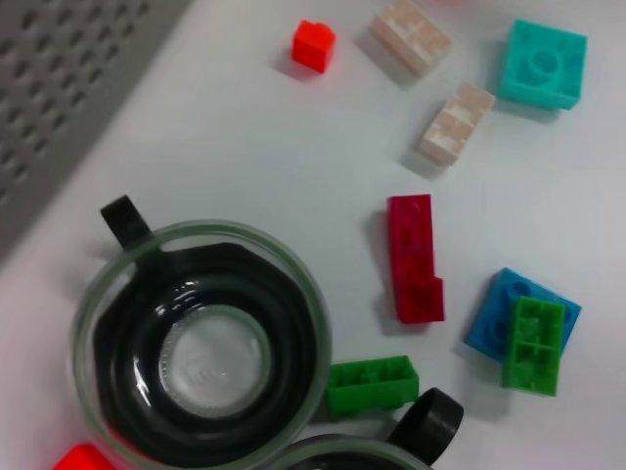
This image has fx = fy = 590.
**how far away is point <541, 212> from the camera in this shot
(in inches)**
~9.5 inches

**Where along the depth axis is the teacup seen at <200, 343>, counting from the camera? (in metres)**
~0.218 metres

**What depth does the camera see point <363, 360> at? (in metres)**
~0.221 metres

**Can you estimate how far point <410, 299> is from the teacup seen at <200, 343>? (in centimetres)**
~7.9 centimetres

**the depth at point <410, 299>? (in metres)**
~0.219 metres

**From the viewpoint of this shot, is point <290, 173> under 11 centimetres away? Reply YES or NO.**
NO

